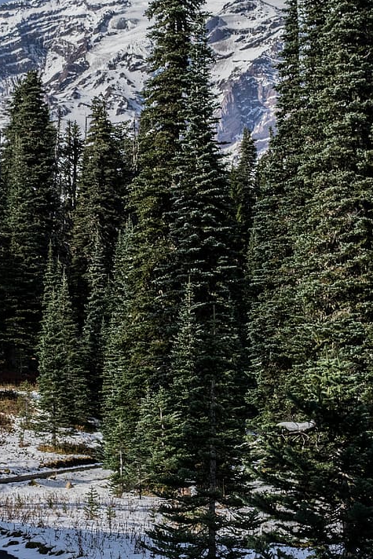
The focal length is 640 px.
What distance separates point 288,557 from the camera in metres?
5.77

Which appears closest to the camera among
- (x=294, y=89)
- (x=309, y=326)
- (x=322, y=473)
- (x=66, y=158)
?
(x=322, y=473)

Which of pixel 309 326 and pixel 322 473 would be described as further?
pixel 309 326

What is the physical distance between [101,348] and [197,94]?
24.2 meters

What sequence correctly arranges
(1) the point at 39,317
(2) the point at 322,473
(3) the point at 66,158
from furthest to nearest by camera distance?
(3) the point at 66,158, (1) the point at 39,317, (2) the point at 322,473

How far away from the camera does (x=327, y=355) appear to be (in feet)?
75.5

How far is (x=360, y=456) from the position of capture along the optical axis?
5.83 m

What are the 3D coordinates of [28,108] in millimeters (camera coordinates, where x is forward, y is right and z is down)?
(56740, -14218, -15346)

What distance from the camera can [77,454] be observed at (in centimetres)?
3913

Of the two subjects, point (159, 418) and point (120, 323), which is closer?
point (159, 418)

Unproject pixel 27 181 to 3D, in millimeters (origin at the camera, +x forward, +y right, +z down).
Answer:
(54653, -13861, -8481)

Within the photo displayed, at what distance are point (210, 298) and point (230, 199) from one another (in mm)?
5415

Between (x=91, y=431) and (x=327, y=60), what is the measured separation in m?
28.5

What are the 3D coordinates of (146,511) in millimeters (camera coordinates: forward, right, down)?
(21894, -1399, 8031)

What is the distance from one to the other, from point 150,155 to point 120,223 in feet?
87.7

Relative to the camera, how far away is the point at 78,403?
42.7 metres

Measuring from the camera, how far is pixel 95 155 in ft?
181

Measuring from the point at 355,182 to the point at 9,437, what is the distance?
25818 mm

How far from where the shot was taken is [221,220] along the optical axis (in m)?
28.8

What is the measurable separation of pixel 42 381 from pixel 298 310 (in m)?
18.8

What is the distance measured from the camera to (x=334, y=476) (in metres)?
6.14

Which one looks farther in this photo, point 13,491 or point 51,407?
point 51,407

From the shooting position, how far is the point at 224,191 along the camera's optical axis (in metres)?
28.4
